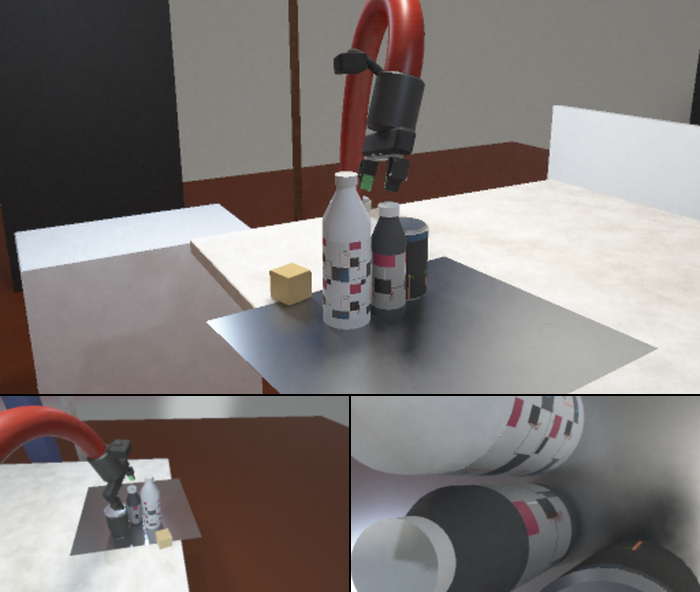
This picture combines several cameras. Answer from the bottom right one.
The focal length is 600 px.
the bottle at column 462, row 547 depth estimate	20.5 cm.
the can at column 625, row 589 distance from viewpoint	21.7 cm.
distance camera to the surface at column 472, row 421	19.2 cm.
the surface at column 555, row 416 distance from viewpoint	27.0 cm.
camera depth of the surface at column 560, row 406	27.6 cm.
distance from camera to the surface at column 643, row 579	21.9 cm.
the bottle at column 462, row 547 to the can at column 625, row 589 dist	6.1 cm.
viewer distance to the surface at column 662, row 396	31.9 cm.
